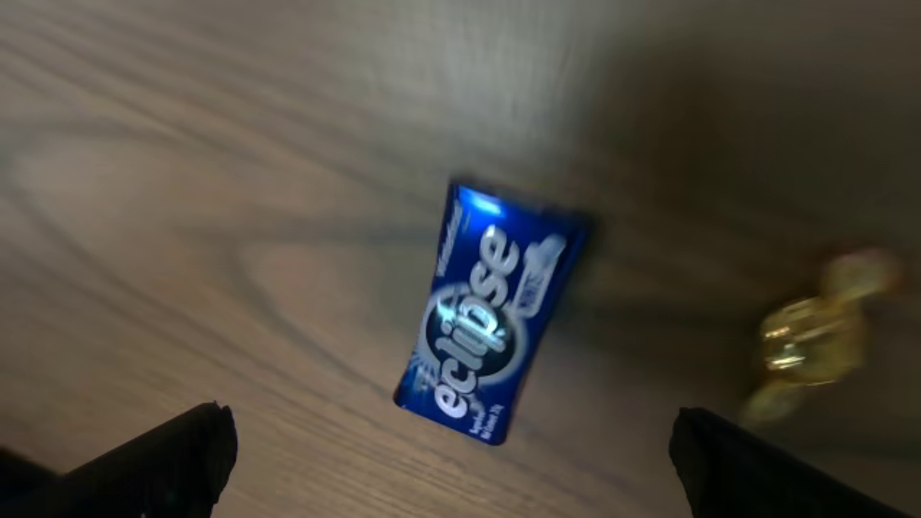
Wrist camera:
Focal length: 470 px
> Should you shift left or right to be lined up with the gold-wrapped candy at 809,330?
Right.
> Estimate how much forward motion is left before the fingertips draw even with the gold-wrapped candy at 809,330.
3.0 cm.
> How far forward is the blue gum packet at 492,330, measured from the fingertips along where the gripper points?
3.4 cm.
